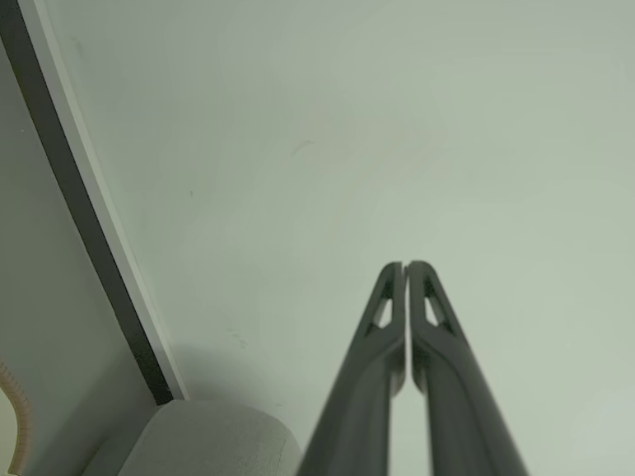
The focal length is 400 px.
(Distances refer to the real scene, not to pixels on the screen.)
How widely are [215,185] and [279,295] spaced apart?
0.214 m

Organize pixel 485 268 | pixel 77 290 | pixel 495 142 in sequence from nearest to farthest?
1. pixel 495 142
2. pixel 485 268
3. pixel 77 290

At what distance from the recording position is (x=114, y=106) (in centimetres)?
60.0

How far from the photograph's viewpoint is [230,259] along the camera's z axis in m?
0.699

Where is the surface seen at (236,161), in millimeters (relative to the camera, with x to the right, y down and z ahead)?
(-112, -110, 607)

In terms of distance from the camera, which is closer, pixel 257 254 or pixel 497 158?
pixel 497 158

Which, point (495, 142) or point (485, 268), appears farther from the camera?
point (485, 268)

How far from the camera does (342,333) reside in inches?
29.24

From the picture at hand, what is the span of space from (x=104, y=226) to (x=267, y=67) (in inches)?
14.58

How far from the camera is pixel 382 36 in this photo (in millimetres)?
487

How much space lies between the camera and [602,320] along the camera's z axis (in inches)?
24.56

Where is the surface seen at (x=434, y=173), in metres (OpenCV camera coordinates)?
(0.168, -0.093, 0.560)

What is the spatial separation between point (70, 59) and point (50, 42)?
27mm

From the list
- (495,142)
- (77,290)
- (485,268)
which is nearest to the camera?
(495,142)

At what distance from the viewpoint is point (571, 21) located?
0.433 metres

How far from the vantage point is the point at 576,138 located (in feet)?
1.626

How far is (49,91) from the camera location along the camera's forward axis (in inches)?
23.47

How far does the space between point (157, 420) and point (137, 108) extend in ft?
1.610

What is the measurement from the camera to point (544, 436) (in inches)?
31.01

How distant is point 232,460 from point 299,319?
0.240 m

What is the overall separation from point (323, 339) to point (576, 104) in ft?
1.863

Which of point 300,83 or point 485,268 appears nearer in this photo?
point 300,83

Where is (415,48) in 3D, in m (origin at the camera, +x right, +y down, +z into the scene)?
(0.121, -0.237, 0.485)
